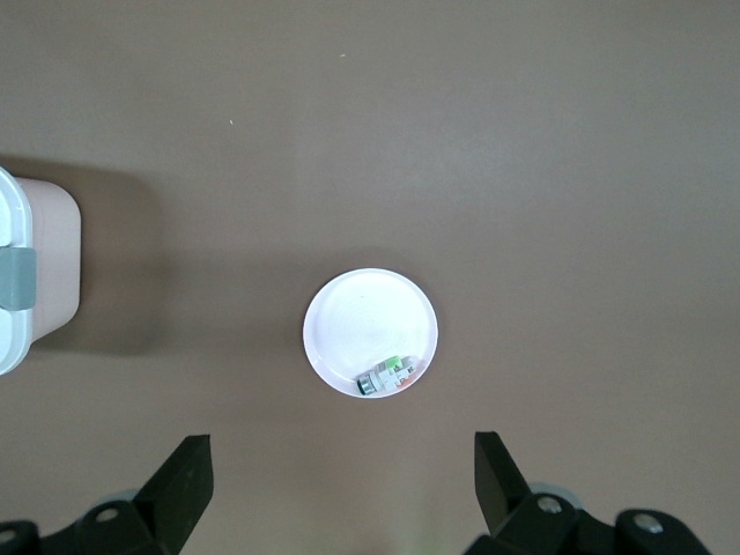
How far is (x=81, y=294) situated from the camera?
61.1 centimetres

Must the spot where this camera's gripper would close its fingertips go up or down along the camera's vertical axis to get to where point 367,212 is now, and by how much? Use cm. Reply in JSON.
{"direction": "up", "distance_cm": 15.0}

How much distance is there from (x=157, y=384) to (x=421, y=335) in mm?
382

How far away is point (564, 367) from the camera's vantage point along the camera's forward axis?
648mm

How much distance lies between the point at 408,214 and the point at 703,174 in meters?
0.408

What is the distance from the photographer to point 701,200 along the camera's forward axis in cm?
61.2

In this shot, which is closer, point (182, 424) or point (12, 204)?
point (12, 204)

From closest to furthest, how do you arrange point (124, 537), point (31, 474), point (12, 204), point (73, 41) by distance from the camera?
point (124, 537), point (12, 204), point (73, 41), point (31, 474)

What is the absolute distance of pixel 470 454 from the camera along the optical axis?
66.7cm

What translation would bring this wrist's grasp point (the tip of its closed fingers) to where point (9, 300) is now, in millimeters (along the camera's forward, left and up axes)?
(288, 359, 39)

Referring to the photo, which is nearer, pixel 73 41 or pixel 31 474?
pixel 73 41

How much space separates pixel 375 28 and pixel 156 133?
31.3 centimetres

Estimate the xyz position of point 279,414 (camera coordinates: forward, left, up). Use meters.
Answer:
(0.648, 0.136, -0.196)

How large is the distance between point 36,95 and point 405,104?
47.3cm

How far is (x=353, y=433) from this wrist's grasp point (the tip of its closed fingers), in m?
0.520

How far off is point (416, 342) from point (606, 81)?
1.412ft

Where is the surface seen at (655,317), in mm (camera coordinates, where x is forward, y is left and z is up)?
(639, -406, -55)

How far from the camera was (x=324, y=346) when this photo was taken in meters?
0.630

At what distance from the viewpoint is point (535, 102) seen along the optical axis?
1.922 feet

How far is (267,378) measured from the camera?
63.9cm

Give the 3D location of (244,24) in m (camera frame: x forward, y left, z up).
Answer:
(0.561, 0.162, 0.322)

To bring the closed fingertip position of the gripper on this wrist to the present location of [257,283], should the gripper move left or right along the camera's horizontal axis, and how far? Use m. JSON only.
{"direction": "left", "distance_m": 0.148}

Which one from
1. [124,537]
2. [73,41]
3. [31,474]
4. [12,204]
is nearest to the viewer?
[124,537]

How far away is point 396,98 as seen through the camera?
0.581 meters

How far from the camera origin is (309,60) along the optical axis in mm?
570

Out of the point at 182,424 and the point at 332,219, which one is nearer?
the point at 332,219

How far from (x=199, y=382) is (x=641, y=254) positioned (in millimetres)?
650
